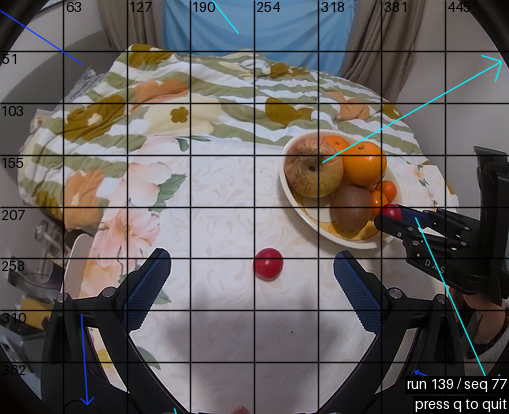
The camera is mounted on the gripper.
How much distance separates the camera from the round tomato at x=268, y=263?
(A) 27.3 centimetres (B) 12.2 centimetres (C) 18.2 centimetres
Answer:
C
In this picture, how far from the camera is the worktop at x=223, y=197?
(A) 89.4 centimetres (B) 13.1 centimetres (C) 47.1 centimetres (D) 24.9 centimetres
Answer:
D
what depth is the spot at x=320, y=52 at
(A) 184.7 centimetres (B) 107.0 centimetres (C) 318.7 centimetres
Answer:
B
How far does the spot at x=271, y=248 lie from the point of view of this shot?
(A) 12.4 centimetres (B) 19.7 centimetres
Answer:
B
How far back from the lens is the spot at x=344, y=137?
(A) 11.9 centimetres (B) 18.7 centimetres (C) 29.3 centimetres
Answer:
C
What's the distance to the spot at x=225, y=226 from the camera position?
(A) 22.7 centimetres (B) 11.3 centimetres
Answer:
A
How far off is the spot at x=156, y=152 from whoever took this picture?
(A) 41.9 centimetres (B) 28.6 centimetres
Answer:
B
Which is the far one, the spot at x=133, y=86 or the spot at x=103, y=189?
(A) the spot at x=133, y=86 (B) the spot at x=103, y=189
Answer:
A
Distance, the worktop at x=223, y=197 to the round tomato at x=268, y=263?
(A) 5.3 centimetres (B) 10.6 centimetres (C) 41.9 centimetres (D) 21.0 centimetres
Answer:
B
